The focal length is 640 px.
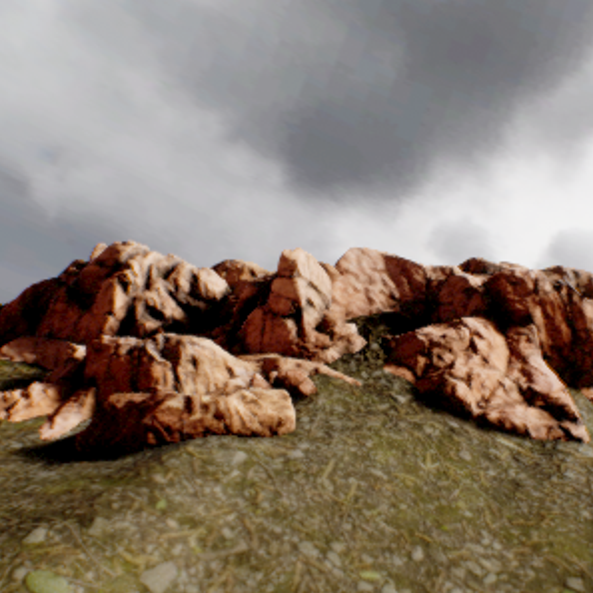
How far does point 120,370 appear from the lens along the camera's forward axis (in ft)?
143

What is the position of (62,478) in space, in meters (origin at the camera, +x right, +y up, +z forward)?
(-10.22, -8.38, 30.46)

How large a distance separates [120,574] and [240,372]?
22557 millimetres

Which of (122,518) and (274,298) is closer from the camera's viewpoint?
(122,518)

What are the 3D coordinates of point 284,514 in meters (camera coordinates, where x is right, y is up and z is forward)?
(-0.37, -9.96, 28.76)

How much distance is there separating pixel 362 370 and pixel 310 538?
20.0m

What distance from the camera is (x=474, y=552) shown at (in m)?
28.3

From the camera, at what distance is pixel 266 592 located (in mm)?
24200

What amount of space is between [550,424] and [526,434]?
96.0 inches

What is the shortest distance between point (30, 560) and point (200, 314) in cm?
3669

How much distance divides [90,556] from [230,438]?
36.8 ft

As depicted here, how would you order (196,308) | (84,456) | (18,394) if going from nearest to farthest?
1. (84,456)
2. (18,394)
3. (196,308)

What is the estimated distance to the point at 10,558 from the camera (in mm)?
23114

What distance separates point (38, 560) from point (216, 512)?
23.7 feet

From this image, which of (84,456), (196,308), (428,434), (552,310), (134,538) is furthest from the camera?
(196,308)

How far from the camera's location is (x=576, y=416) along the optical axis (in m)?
42.1

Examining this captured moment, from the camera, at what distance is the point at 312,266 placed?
54.0 metres

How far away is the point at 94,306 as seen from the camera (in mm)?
54837

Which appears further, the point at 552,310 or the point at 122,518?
the point at 552,310

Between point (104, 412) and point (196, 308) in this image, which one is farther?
point (196, 308)

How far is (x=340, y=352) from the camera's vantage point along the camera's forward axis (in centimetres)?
4872

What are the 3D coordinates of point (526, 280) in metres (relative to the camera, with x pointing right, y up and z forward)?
(19.59, 1.16, 51.77)

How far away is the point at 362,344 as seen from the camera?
49.9m
